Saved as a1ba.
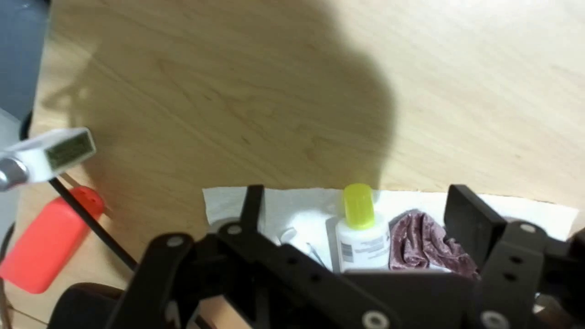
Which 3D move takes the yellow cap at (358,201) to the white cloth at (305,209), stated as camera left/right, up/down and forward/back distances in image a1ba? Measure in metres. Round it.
left: 0.04, then down: 0.01, then forward: 0.03

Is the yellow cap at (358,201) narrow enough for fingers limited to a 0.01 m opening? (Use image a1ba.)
No

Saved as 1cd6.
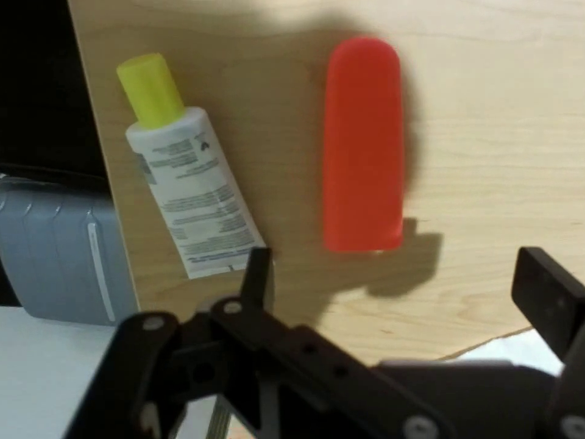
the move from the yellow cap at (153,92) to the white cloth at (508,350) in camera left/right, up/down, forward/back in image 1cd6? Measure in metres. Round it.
right: 0.20, then down: 0.14, then forward: 0.09

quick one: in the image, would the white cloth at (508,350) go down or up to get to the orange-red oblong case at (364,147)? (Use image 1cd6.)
up

